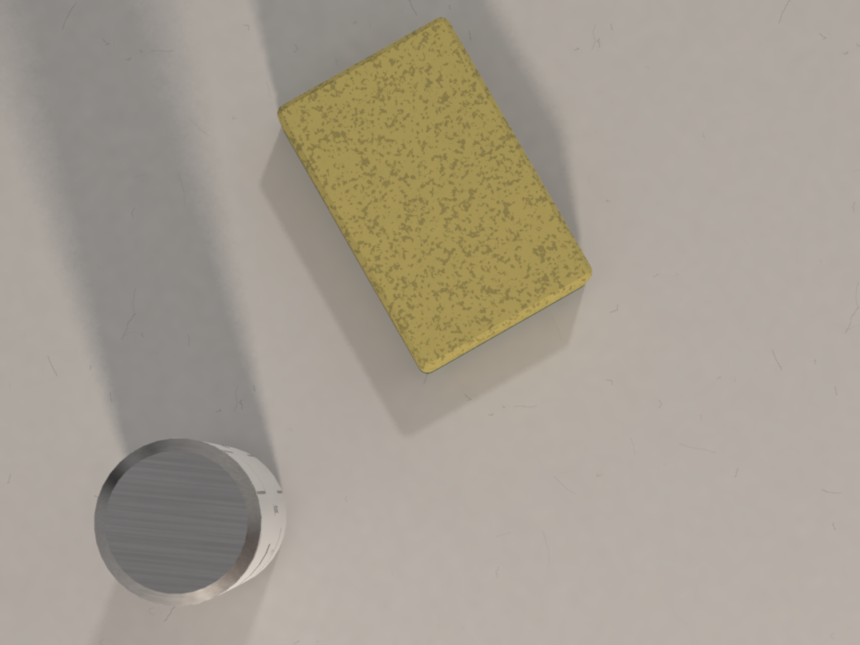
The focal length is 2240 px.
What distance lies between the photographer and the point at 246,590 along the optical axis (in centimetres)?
83.7

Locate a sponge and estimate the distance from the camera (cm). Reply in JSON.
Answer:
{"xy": [434, 195], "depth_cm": 81.7}

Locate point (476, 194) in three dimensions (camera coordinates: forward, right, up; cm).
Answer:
(81.7, 1.7, 4.7)

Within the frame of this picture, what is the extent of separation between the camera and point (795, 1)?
0.854 meters

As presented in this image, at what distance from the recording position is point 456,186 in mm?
818

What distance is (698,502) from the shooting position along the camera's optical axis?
840mm

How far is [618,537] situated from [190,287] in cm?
18.7

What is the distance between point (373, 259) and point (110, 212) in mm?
107

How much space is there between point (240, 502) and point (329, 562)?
0.138 m

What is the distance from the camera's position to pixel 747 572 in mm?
838

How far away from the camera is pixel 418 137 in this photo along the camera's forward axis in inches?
32.24

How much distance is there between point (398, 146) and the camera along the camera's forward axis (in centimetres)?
81.9

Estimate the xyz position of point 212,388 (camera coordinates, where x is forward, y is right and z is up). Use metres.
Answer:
(0.843, -0.082, -0.025)

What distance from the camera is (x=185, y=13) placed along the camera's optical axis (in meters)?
0.853

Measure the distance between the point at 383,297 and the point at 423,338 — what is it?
2.1cm
